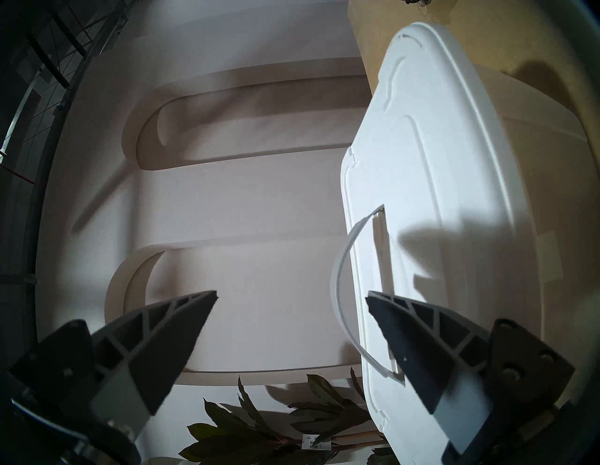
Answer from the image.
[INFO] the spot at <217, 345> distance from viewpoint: 1.34 m
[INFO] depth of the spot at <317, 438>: 0.85 m
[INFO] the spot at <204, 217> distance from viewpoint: 1.33 m
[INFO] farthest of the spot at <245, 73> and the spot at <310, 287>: the spot at <245, 73>
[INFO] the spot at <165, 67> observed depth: 1.63 m
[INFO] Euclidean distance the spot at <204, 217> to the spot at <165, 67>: 1.42 m
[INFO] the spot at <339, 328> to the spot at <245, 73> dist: 1.93 m
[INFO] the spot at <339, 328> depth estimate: 1.34 m
